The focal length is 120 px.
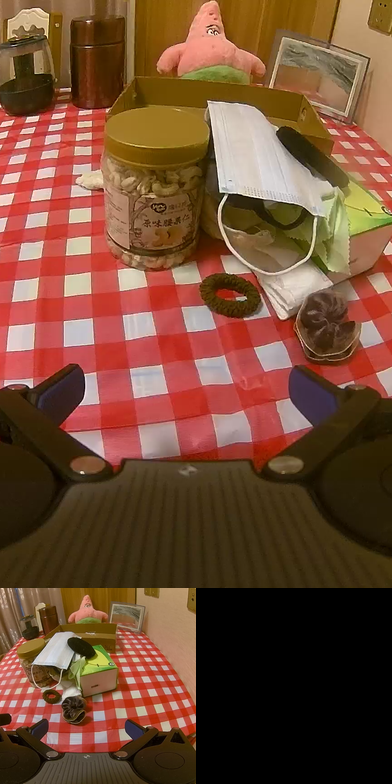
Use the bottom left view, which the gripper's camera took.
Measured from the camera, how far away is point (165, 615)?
15.23 inches

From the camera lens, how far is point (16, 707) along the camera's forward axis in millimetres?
296

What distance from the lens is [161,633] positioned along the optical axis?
18.23 inches

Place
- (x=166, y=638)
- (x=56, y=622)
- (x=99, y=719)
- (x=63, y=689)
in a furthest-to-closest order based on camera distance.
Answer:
(x=56, y=622), (x=166, y=638), (x=63, y=689), (x=99, y=719)

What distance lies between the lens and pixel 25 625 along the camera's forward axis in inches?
23.00

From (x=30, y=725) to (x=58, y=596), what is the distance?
1618mm

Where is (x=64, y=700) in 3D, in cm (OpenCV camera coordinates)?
(-7.8, 3.2, 26.3)

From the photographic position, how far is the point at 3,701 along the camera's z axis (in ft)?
1.01

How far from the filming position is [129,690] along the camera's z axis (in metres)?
0.33

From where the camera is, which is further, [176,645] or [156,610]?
[156,610]

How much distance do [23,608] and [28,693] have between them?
166.0 centimetres

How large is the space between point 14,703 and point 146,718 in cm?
38.9

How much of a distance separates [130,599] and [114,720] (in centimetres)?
79.7

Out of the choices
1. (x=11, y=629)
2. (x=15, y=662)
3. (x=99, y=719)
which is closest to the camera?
(x=99, y=719)

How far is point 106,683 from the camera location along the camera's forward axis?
0.30 meters

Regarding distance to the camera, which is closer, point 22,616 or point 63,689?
point 63,689

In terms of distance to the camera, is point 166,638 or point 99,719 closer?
point 99,719

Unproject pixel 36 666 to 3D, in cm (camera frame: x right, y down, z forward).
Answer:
(-17.3, -5.6, 30.2)

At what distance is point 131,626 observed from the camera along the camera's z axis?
0.61m

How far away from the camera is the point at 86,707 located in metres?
0.29

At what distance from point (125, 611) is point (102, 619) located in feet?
0.50

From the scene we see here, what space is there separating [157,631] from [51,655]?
51.0cm

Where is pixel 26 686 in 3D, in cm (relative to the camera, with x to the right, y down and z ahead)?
(-24.8, -0.2, 35.9)
